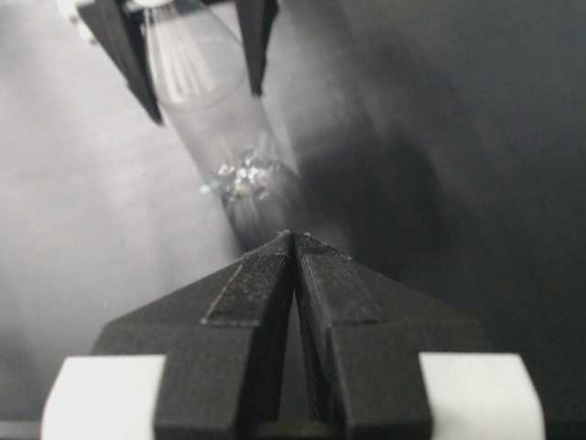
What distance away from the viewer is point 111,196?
1.678 ft

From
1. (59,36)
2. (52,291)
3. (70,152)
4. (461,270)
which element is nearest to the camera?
(461,270)

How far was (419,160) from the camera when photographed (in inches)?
18.37

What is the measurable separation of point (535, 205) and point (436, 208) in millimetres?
68

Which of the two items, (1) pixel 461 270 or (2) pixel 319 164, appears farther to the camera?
(2) pixel 319 164

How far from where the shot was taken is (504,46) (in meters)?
0.51

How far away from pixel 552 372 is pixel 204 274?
248 millimetres

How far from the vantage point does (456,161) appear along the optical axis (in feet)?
1.51

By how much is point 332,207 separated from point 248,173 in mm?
70

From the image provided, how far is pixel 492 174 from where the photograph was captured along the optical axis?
44.6 cm

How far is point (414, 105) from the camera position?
496 mm

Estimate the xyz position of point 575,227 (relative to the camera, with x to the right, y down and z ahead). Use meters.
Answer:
(0.196, -0.001, 0.408)

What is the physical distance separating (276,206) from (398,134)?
11.6cm

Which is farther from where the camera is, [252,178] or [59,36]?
[59,36]

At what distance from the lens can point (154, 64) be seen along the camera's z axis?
0.37 metres

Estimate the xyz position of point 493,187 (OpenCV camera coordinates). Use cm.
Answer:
(15.1, -3.1, 44.0)

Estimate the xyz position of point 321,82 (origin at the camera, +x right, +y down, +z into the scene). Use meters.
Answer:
(0.029, -0.130, 0.529)

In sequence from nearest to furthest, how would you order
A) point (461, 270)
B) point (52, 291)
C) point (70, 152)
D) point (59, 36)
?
1. point (461, 270)
2. point (52, 291)
3. point (70, 152)
4. point (59, 36)

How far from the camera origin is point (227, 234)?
46.8 cm

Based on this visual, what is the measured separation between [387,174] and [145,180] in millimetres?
207

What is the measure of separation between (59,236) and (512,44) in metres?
0.42

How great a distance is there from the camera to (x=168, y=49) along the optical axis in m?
0.36

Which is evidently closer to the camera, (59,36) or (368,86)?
(368,86)
